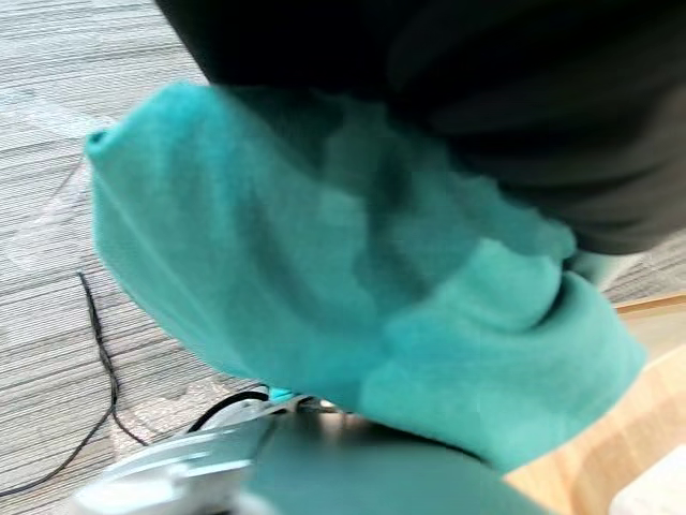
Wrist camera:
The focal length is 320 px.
Where along the depth axis is the teal cloth seen at (x=355, y=289), counting from the camera? Tell me briefly.
=> Around 3.1 inches.
How far does the camera sit from the spot at pixel (x=617, y=377)? Tell me briefly.
=> Estimated at 3.6 inches.
Of the spot at pixel (x=351, y=240) and the spot at pixel (x=355, y=474), which lies nearer to the camera? Tell me briefly.
=> It's the spot at pixel (x=351, y=240).
I want to know how far the spot at pixel (x=193, y=315) is from the camera. Tell me briefly.
=> 3.5 inches.
Determine whether the spot at pixel (x=586, y=226) is positioned at a distance of less than 1.3 inches from the camera.
=> No
So how far away from us is the spot at pixel (x=388, y=212) in this picture? Tell me briefly.
=> Roughly 3.0 inches from the viewpoint.
What's the range from the camera to the spot at pixel (x=147, y=193)? Tell me briefly.
=> 2.9 inches or so.
